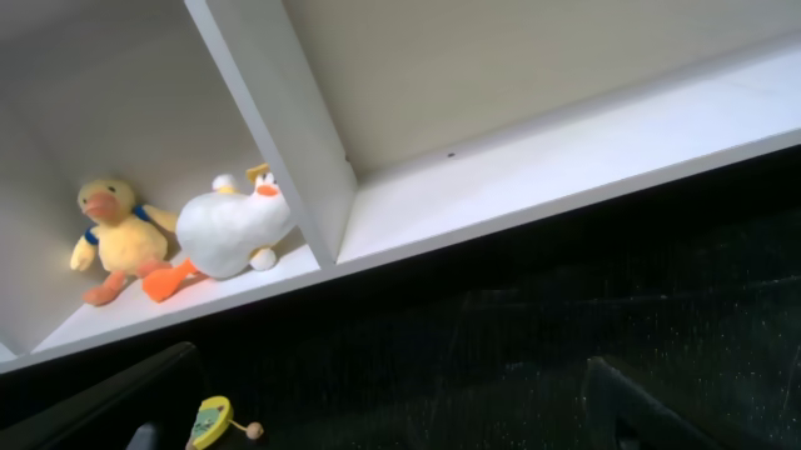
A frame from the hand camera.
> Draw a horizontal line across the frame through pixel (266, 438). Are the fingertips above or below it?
In the frame, the fingertips are above pixel (266, 438).
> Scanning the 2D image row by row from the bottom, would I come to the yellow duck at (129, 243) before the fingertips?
No.
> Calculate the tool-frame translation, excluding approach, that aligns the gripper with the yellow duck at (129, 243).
The gripper should go 29 centimetres left and 14 centimetres down.
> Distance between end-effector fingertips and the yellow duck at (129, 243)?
Estimated at 43 centimetres.
